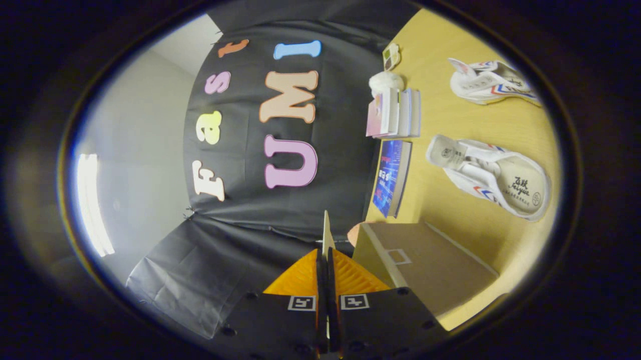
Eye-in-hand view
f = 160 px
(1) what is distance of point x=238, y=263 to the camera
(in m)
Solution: About 0.717 metres.
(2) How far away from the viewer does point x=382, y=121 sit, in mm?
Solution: About 440 millimetres.
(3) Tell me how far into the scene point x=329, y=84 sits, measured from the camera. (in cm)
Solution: About 72.3 centimetres.
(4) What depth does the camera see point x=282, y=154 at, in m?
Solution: About 0.872 metres.
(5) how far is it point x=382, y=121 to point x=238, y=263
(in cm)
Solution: About 100.0 centimetres.
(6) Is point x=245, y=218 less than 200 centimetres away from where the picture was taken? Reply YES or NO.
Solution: YES.
